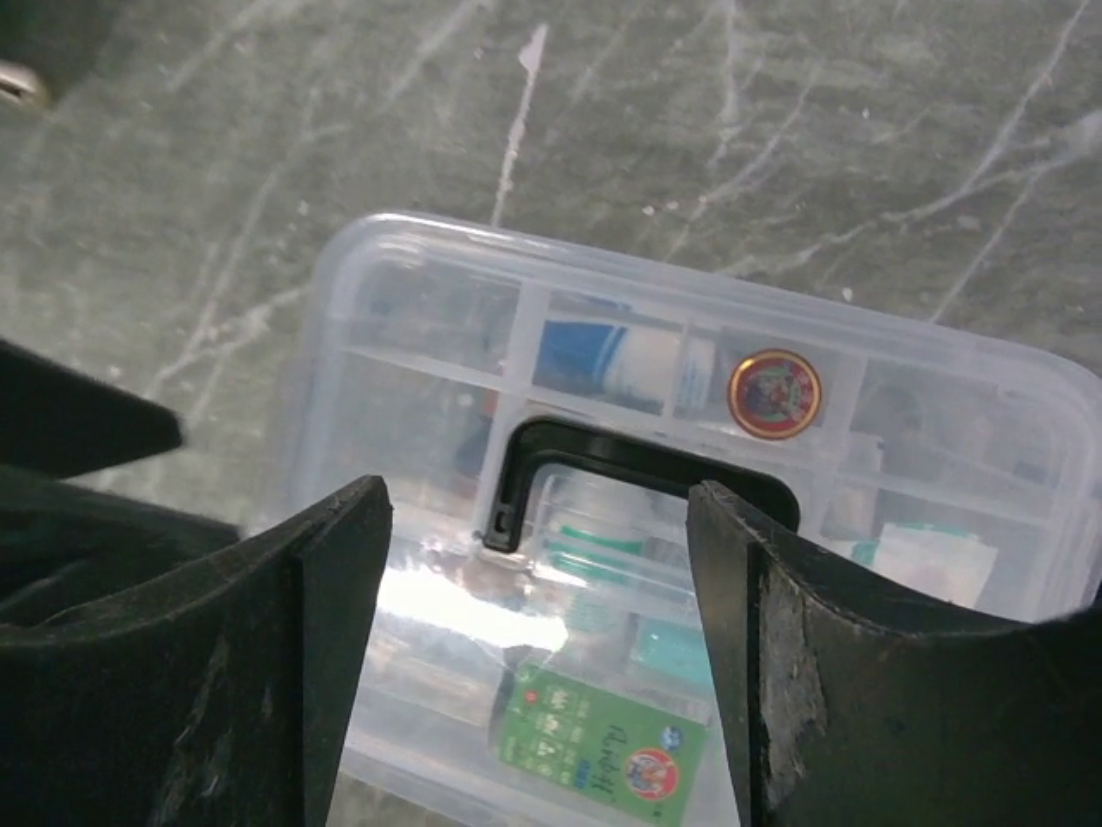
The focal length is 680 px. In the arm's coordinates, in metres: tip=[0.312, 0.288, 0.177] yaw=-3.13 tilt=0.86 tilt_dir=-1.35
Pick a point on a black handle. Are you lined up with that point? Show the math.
Black handle: at (548, 440)
Spot straight below the gripper: (580, 467)
Offset right in the image ≈ -0.008 m
Offset up in the image ≈ 0.007 m
Image right, in the arm's axes = (cos(yaw), sin(yaw)) = (cos(-3.13), sin(-3.13)) = (-1.000, -0.012)
Image up, in the arm's axes = (-sin(yaw), cos(yaw)) = (0.012, -1.000)
Move = offset right × image right + offset up × image up = -0.008 × (-1.000, -0.012) + 0.007 × (0.012, -1.000) = (0.008, -0.007) m
Goal = tip + move = (0.312, 0.288) + (0.008, -0.007) = (0.320, 0.281) m
Length of the move = √(0.008² + (-0.007)²) = 0.011 m
Lined up (within 0.02 m)? 0.011 < 0.02, so yes
